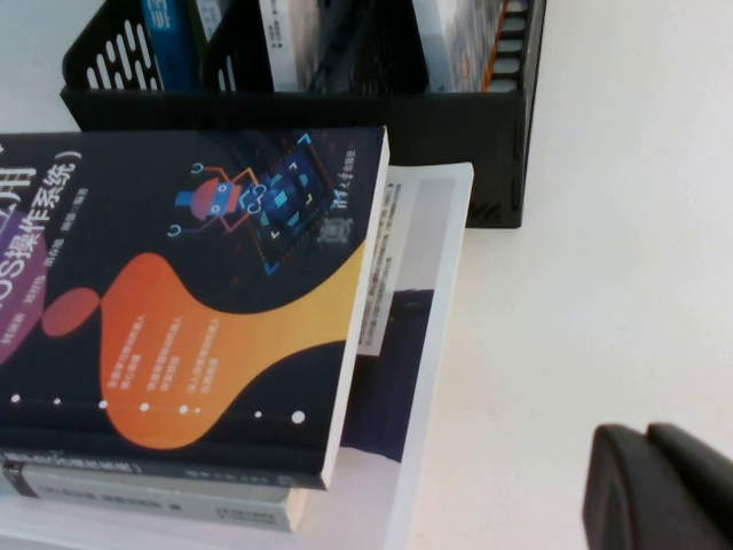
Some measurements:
Q1. From this vantage point, how far off is the spot at x=726, y=424? No need to be exact.
A1. 30 centimeters

Q2. From the spot at x=726, y=424, how far is the spot at x=474, y=343? No need to be exact.
A2. 11 centimeters

Q3. Estimate how far from the lens the spot at x=474, y=343 is. No need to be exact.
A3. 34 centimeters

Q4. If I'm looking through this camera, how far away is the spot at x=410, y=492? No need to be exact.
A4. 26 centimeters

